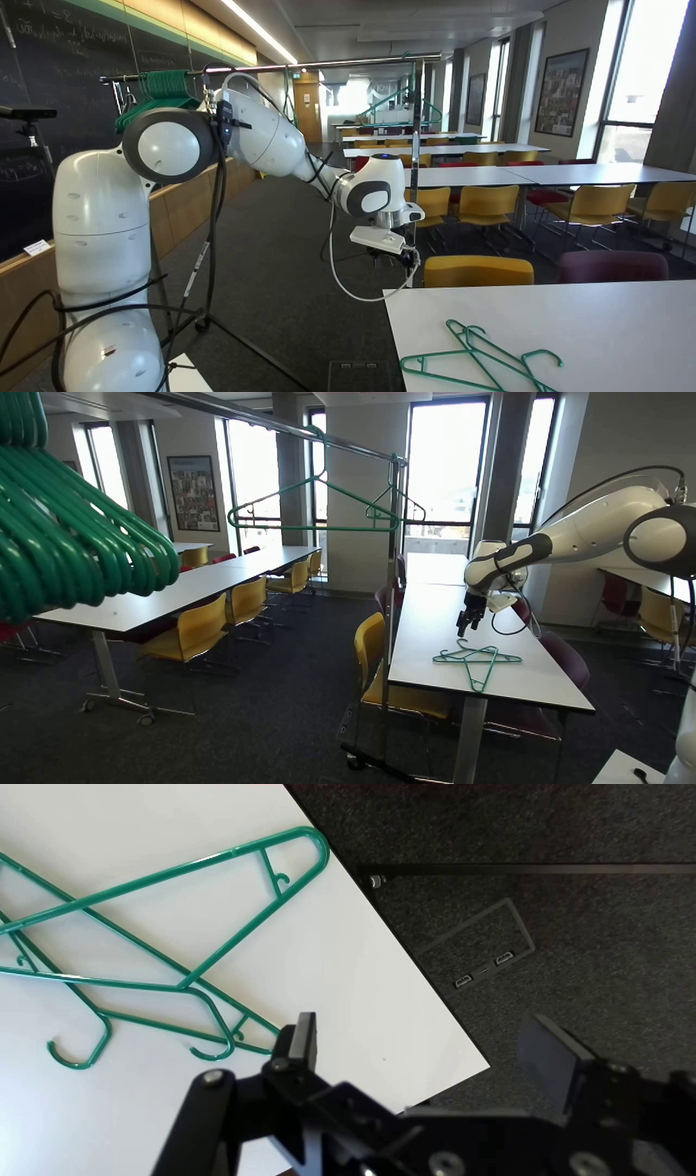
lens-to-surface at <585, 960> distance (m):
1.216
lens-to-surface at <434, 993> distance (m):
0.434
lens-to-surface at <16, 883> distance (m):
0.385
lens-to-surface at <288, 804> distance (m):
0.345
lens-to-surface at <669, 855> distance (m):
1.067
lens-to-surface at <354, 863> distance (m):
1.092
